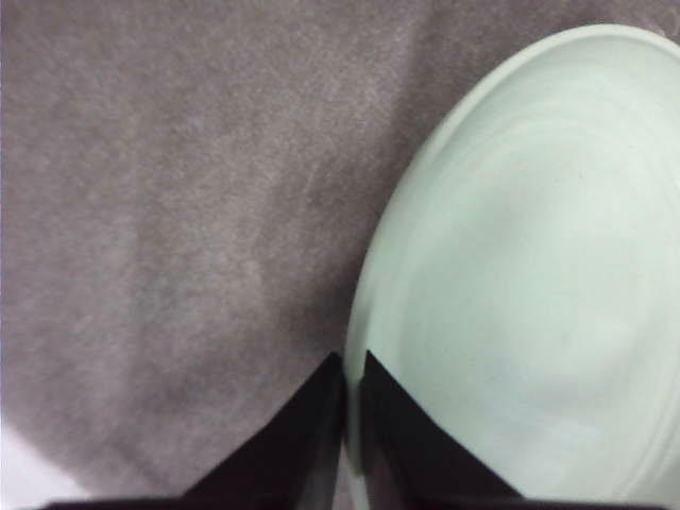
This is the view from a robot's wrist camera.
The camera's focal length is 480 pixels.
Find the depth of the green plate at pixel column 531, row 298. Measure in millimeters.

161 mm

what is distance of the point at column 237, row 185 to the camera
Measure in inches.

6.8 in

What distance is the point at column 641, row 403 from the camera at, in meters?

0.187 m

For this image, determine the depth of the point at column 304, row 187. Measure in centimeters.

17.9 cm

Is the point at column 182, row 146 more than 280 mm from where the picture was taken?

no

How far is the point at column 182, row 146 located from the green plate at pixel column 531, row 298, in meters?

0.131 m

